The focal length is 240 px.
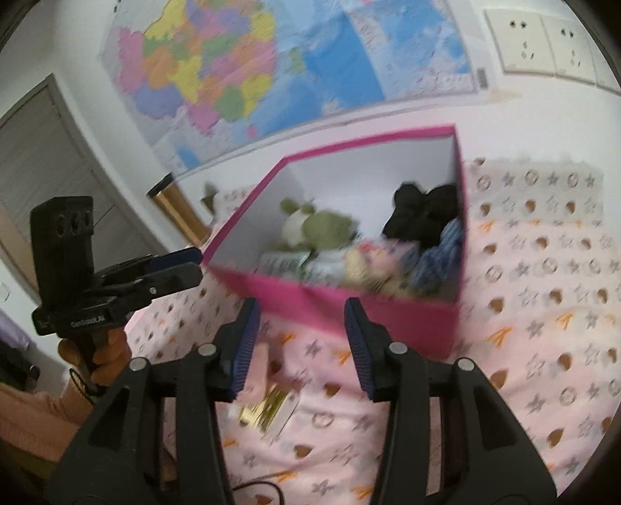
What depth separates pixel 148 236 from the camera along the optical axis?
4.410 feet

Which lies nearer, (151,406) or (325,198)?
(151,406)

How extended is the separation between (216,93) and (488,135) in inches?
19.18

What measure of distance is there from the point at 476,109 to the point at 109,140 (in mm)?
1424

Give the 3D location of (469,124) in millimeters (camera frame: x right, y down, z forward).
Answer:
(227, -162, 232)

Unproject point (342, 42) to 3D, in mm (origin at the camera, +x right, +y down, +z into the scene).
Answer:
(55, -272, 235)

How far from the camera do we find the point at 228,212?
24.56 inches

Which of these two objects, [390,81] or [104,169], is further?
[104,169]

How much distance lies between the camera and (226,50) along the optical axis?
306mm

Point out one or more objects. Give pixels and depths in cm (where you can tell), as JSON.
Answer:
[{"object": "beige teddy bear", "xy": [360, 263], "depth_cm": 22.2}, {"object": "black scrunchie", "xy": [423, 213], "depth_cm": 25.2}, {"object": "pink box", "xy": [340, 307]}, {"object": "brown post", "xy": [183, 210], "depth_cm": 53.6}, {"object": "blue checked scrunchie", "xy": [439, 255], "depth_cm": 17.4}, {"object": "pink patterned cloth", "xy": [542, 349]}]

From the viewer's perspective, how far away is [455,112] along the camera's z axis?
0.766 ft

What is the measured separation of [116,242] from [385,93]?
5.147ft

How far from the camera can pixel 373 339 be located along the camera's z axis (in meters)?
0.082

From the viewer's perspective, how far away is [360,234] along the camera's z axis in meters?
0.332

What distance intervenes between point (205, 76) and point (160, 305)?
507 millimetres

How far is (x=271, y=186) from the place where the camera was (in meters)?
0.390

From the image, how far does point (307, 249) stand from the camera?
1.091 feet

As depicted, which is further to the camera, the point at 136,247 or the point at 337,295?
the point at 136,247
